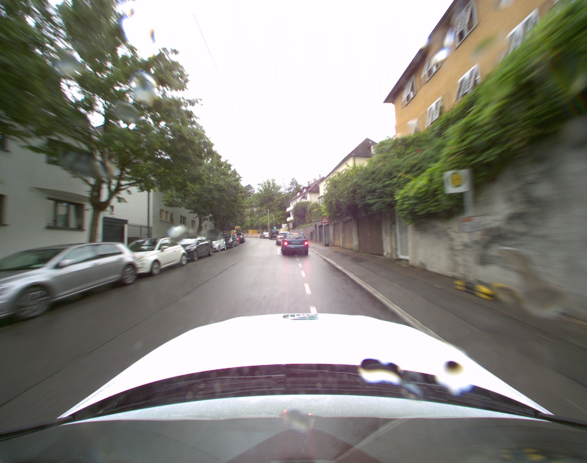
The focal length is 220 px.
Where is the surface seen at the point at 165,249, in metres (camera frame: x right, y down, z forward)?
(-5.72, 0.85, 9.52)

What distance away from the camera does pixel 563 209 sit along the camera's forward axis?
3.42m

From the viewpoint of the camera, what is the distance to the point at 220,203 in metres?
24.5

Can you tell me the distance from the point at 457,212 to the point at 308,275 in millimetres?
4510

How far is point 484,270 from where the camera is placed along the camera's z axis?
16.0 feet

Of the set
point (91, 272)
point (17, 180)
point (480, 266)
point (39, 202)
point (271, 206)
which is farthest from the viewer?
point (271, 206)

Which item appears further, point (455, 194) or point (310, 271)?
point (310, 271)

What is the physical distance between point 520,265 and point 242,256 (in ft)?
39.4

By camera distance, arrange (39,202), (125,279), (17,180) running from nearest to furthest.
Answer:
(125,279), (17,180), (39,202)

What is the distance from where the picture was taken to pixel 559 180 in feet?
11.3

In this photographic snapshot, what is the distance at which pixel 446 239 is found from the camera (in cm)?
609

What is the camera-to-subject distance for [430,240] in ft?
22.1

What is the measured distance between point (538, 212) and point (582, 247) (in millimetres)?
774

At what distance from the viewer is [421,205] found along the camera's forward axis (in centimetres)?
642

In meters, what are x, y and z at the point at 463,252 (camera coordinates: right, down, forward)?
(4.08, 0.53, 5.40)

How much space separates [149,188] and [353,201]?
12.1 m

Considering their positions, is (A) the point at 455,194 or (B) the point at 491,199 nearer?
(B) the point at 491,199

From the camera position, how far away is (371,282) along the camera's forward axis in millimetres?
6150

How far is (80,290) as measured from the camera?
17.9 feet

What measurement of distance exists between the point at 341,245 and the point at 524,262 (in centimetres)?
1360

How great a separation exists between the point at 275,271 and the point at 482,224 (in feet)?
20.6

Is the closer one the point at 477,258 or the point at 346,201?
the point at 477,258

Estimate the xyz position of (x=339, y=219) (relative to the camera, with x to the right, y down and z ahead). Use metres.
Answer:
(3.41, -0.87, 17.99)
